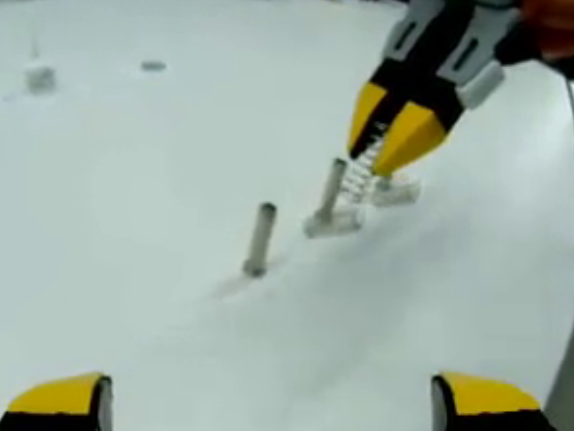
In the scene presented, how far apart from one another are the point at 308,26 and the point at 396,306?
0.78 m

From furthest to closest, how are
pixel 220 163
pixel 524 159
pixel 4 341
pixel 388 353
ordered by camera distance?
pixel 524 159 > pixel 220 163 > pixel 388 353 > pixel 4 341

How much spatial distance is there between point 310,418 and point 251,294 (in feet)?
0.31

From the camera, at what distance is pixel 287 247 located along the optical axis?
1.058 feet

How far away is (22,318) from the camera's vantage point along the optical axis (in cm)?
21.8

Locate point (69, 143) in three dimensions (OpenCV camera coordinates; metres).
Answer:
(-0.213, -0.068, 0.364)

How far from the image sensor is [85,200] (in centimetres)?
31.1

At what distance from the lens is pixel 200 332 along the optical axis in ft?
0.81

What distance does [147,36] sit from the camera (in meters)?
0.64

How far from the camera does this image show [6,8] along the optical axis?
0.70 meters

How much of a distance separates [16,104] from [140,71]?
7.24 inches

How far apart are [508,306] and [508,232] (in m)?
0.12

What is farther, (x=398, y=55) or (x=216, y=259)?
(x=216, y=259)

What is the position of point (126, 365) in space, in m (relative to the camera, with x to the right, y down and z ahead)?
(-0.091, 0.088, 0.217)

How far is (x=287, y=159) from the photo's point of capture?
42.0 cm

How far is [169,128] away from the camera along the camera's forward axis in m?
0.42

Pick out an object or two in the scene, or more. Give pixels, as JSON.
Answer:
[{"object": "held spring", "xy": [361, 177]}]
